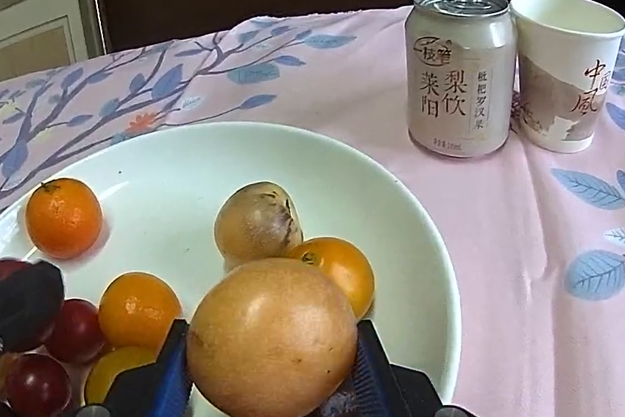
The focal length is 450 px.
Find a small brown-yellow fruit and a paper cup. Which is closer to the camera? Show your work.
Small brown-yellow fruit: at (273, 331), depth ≈ 10.2 cm
Paper cup: at (567, 39), depth ≈ 18.7 cm
Comparison: 10.2 < 18.7
Answer: small brown-yellow fruit
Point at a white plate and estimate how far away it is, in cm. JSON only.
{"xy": [163, 185], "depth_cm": 26.4}
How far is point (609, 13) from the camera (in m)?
0.194
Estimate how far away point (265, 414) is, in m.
0.105
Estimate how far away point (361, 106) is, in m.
0.309
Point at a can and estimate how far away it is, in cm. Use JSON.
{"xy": [461, 39], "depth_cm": 20.4}
